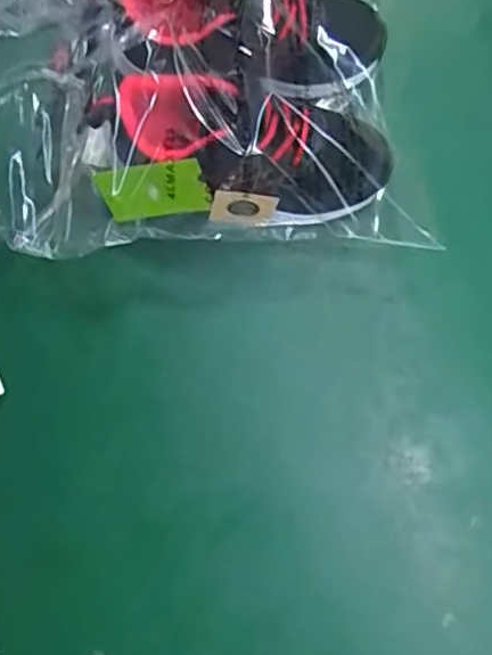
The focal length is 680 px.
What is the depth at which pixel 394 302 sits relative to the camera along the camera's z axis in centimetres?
52.1

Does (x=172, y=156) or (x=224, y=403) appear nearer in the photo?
(x=172, y=156)

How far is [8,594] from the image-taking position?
0.453 m

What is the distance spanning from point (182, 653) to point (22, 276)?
0.940 feet

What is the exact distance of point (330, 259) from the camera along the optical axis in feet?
1.684

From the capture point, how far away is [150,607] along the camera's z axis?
476 millimetres

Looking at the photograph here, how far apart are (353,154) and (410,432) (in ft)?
0.662

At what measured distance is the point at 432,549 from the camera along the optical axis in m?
0.493

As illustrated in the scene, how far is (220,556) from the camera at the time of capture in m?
0.492

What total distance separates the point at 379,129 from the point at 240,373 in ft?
0.663

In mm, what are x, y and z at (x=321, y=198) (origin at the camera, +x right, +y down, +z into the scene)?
(53, -91, 476)

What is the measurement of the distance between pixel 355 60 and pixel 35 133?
9.16 inches

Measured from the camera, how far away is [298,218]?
1.603ft

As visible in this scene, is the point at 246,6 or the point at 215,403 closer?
the point at 246,6

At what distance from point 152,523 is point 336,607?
14.0cm

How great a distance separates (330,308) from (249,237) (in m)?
0.079

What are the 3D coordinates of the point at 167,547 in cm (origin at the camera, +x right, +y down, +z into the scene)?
(-5.5, 15.5, 48.9)

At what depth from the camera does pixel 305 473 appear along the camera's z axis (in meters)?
0.501

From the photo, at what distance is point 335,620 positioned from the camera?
48.4cm

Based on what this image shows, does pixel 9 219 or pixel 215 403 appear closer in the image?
pixel 9 219

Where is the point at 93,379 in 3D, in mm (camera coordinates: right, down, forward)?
(-113, 39, 503)
